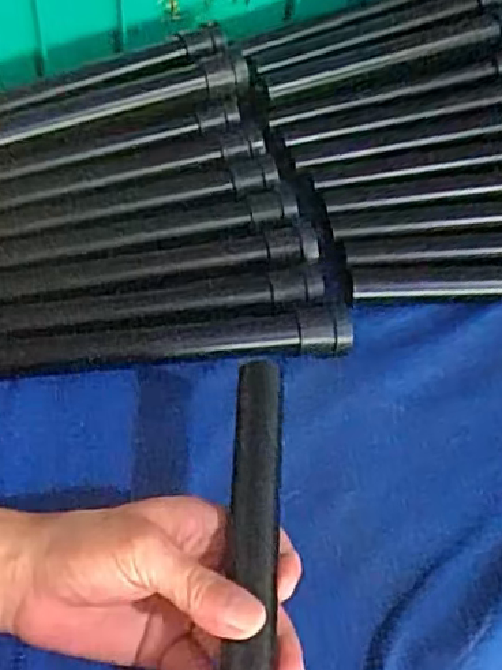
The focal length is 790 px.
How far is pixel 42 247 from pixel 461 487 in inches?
12.12

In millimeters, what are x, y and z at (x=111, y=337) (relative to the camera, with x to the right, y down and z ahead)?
(-87, 2, 487)

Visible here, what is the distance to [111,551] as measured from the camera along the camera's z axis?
341mm

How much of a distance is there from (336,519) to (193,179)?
26.7 cm

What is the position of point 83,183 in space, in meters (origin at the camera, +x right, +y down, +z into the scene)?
(-0.119, -0.107, 0.559)

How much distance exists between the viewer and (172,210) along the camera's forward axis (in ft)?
1.817

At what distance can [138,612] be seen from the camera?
370 mm

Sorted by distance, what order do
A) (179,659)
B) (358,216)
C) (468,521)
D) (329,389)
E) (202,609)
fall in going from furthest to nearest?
1. (358,216)
2. (329,389)
3. (468,521)
4. (179,659)
5. (202,609)

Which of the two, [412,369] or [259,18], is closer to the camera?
[412,369]

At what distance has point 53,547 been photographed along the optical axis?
35.0 centimetres

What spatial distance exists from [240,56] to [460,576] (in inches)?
16.61

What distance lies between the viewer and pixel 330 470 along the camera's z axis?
0.465m

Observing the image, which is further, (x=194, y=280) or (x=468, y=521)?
(x=194, y=280)

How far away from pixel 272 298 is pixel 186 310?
5.6 centimetres

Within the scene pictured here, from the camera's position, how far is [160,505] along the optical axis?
373 mm

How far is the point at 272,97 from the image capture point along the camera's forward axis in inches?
24.59

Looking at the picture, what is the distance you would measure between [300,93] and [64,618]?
44.1 cm

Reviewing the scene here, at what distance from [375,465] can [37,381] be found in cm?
21.2

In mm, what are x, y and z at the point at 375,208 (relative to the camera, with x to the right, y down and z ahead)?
(90, -91, 578)

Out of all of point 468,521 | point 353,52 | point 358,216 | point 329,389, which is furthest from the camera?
point 353,52

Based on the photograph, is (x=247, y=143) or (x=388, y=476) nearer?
(x=388, y=476)

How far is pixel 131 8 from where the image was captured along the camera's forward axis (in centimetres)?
61.9

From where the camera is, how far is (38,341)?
0.479 m
